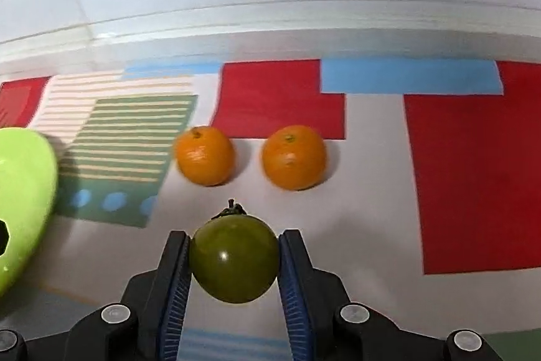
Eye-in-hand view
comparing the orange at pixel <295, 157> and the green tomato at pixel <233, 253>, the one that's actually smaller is the green tomato.
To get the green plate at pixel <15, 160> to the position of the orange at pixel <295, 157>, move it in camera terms 23.1 centimetres right, 0.9 centimetres up and 7.7 centimetres back.
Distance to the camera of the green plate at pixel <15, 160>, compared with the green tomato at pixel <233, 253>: farther.
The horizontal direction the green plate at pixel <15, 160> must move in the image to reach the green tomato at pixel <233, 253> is right.
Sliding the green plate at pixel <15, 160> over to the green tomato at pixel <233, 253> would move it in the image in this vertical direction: down.
